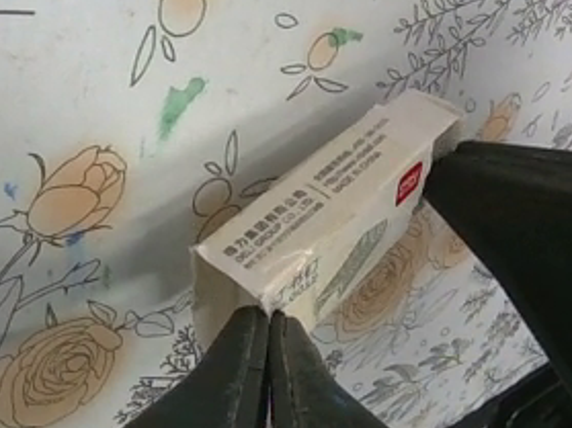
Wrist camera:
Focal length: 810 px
Query: So how far is pixel (5, 197) from pixel (290, 312)? I need it in m.
Result: 0.055
Query: camera to pixel (556, 46) distance pls
I need it in m.
Result: 0.236
Query: From where this photo was taken, how far away is pixel (335, 326)? I need it in m.
Result: 0.226
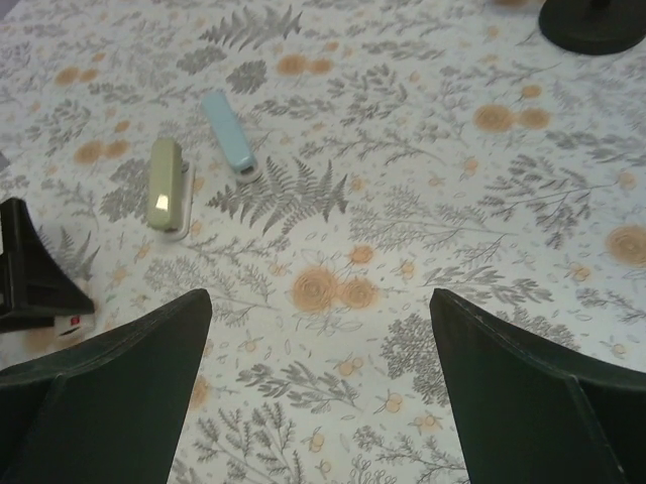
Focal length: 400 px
Query: So how far is pixel (471, 255) from pixel (385, 16)? I need it in m.
Result: 0.360
Query: camera to pixel (494, 17) distance pls
I need it in m.
Result: 0.489
Query: From where this photo was taken, how far away is pixel (471, 255)? I need it in m.
Result: 0.360
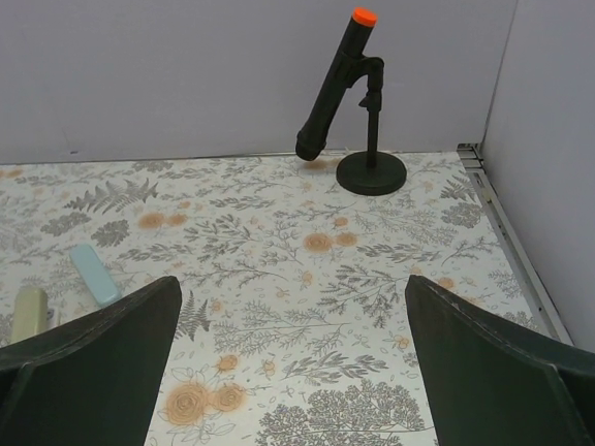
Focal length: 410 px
Query: So how far is pixel (281, 350) from pixel (390, 169)? I need it in m.
Result: 0.363
Query: camera to pixel (191, 168) distance pls
I need it in m.
Result: 0.735
Query: From where this photo was taken, how far away is pixel (158, 269)? I need it in m.
Result: 0.541
